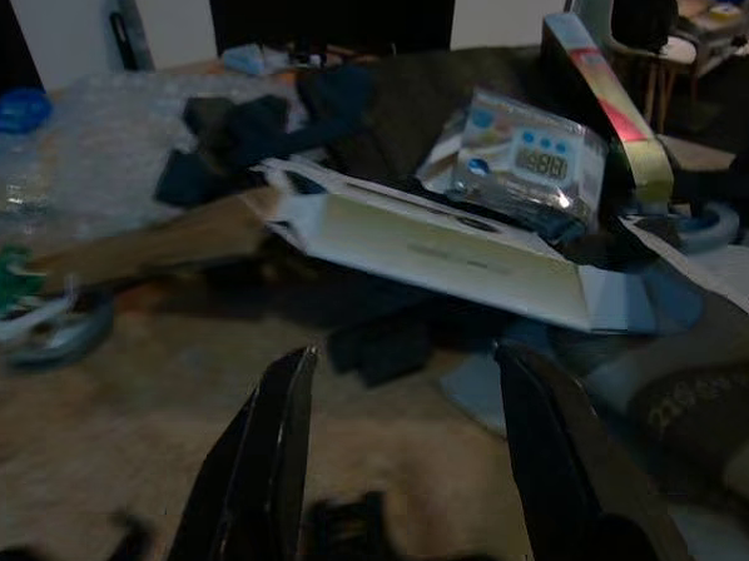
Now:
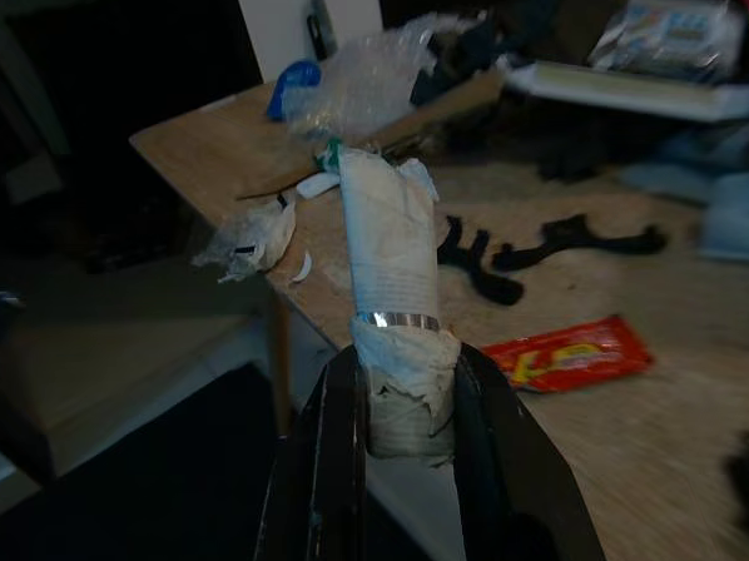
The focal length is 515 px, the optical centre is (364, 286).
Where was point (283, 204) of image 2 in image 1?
out of view
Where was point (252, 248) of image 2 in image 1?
out of view
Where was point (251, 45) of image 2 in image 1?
[17, 41]
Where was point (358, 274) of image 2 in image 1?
moved
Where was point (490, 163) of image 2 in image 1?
[266, 318]
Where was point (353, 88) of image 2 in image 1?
[73, 157]
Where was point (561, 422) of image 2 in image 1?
out of view
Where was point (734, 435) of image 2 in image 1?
out of view
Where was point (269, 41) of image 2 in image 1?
[48, 41]
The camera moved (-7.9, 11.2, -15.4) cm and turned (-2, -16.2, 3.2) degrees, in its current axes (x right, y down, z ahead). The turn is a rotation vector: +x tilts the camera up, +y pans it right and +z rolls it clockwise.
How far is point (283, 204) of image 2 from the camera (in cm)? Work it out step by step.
Match in image 1: out of view, so can't triangulate
Estimated depth ~ 44.2 cm
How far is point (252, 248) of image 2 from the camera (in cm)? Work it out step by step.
Match in image 1: out of view, so can't triangulate
Estimated depth ~ 37.7 cm
